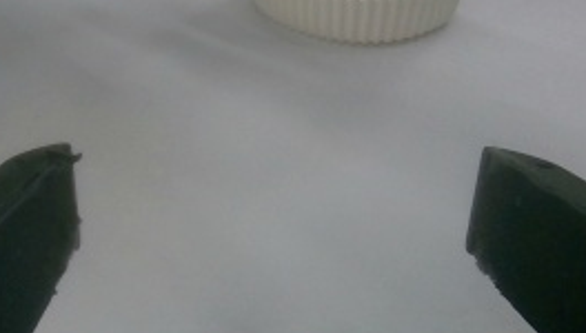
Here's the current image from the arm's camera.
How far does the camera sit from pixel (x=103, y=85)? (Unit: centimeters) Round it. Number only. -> 27
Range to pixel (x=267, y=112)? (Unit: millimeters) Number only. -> 252
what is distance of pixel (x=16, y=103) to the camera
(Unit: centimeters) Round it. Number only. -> 25
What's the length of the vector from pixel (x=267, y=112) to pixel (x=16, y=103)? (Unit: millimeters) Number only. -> 142
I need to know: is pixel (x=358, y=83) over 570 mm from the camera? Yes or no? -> no
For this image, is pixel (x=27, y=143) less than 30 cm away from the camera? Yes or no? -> yes
